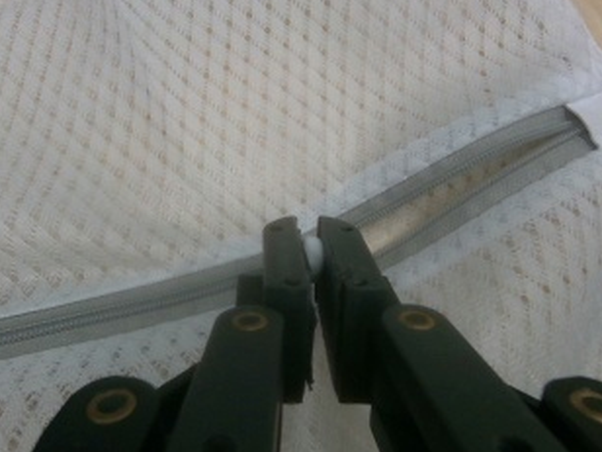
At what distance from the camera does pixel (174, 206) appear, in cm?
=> approx. 11.7 cm
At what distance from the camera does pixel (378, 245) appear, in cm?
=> approx. 11.4 cm
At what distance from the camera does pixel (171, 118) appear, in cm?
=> approx. 13.5 cm
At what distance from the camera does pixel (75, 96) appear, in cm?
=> approx. 13.5 cm
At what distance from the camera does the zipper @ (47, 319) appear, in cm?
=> approx. 9.8 cm
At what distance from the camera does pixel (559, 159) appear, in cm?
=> approx. 11.7 cm
